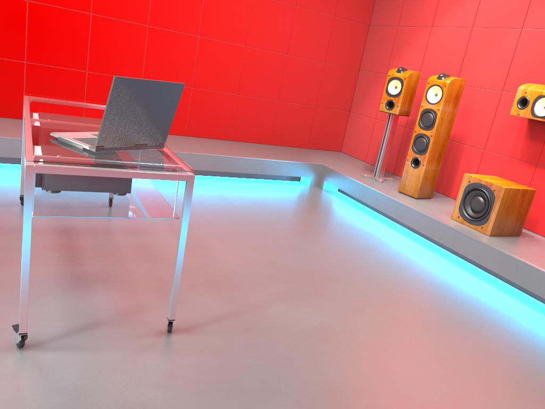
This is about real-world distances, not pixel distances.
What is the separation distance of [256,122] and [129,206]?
3.53 metres

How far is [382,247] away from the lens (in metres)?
3.43

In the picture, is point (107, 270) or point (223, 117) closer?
point (107, 270)

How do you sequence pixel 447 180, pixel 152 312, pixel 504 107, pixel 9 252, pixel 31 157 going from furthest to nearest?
pixel 447 180 > pixel 504 107 > pixel 9 252 > pixel 152 312 > pixel 31 157

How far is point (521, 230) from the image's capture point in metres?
3.46

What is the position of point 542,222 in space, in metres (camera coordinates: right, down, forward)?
(2.06, 0.14, 3.61)

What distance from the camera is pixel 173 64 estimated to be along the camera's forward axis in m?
4.63

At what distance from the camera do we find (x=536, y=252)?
10.3 feet

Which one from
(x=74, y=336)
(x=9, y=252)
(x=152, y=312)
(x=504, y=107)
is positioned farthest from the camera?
(x=504, y=107)

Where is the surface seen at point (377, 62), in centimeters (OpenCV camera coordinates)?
(118, -161, 533)

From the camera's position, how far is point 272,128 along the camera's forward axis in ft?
17.5

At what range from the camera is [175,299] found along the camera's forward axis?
1.86 metres

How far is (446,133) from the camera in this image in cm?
397

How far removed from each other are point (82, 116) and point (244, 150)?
2.50 metres

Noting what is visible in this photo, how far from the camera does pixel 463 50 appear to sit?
4.30m

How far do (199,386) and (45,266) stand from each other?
3.56ft

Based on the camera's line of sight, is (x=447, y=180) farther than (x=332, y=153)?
No

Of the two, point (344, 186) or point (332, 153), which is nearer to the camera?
point (344, 186)

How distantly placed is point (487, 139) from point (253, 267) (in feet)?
8.36

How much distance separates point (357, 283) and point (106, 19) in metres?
3.27

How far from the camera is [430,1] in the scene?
4654 mm

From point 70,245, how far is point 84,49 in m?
2.43

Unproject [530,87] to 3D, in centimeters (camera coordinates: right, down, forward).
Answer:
(191, -87, 350)
